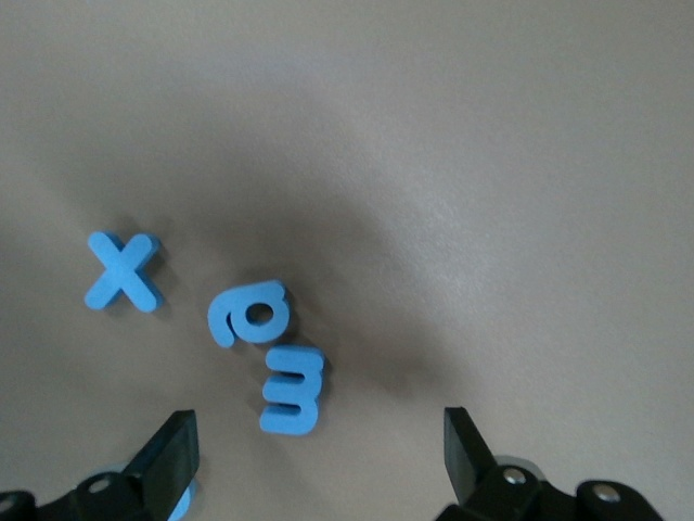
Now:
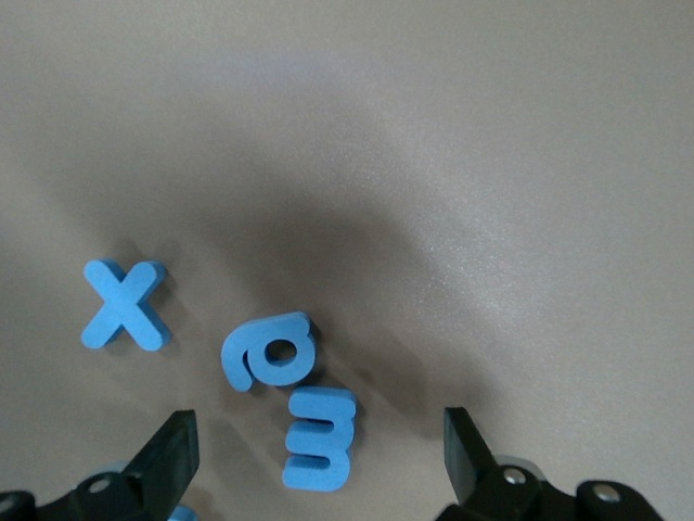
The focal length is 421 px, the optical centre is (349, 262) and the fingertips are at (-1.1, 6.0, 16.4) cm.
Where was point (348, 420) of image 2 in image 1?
[317, 373]
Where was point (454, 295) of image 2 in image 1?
[409, 268]
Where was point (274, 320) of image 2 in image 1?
[254, 287]
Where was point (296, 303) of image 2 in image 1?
[274, 272]
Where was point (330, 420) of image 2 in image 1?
[301, 373]
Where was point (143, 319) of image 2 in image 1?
[140, 284]
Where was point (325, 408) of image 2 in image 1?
[297, 363]
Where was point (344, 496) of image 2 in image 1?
[313, 439]
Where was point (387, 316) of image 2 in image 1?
[351, 285]
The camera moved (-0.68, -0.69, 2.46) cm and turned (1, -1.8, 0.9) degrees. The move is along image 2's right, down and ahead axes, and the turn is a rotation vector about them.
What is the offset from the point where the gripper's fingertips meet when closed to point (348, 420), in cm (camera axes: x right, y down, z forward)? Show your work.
Same point in image 1: (317, 373)
Lens distortion: small
Without the rotation = (317, 373) rotated by (-1, 1.8, -0.9) degrees = (332, 381)
Parallax in y = 381 - 420 = -39 px
Pixels from centre = 381 - 262 = 119 px
Depth = (focal length * move down - pixels from centre * move ahead) / parallax = (421 * (-0.69) - 119 * 2.46) / (-39) = (-290.49 - 292.74) / (-39) = -583.23 / (-39) = 15.0 cm
Right of the camera = (x - centre x) * depth / focal length = (348 - 349) * 15.0 / 421 = 0.0 cm
Down from the camera = (y - centre y) * depth / focal length = (420 - 262) * 15.0 / 421 = 5.6 cm
Offset = (right, down, depth) - fingertips = (0.0, 5.6, 15.0) - (-1.1, 6.0, 16.4) = (1.1, -0.4, -1.4) cm
If I closed now, would that point be between the fingertips? yes
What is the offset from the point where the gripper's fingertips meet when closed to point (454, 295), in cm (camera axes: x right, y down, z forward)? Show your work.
Same point in image 1: (409, 268)
Lens distortion: small
Without the rotation = (409, 268) rotated by (-1, 1.8, -0.9) degrees = (423, 274)
Parallax in x = 423 - 454 = -31 px
Pixels from centre = 423 - 349 = 74 px
Depth = (focal length * move right - pixels from centre * move ahead) / parallax = (421 * (-0.68) - 74 * 2.46) / (-31) = (-286.28 - 182.04) / (-31) = -468.32 / (-31) = 15.1 cm
Right of the camera = (x - centre x) * depth / focal length = (454 - 349) * 15.1 / 421 = 3.8 cm
Down from the camera = (y - centre y) * depth / focal length = (295 - 262) * 15.1 / 421 = 1.2 cm
Offset = (right, down, depth) - fingertips = (3.8, 1.2, 15.1) - (-1.1, 6.0, 16.4) = (4.9, -4.8, -1.3) cm
If I closed now, would that point be between the fingertips? no
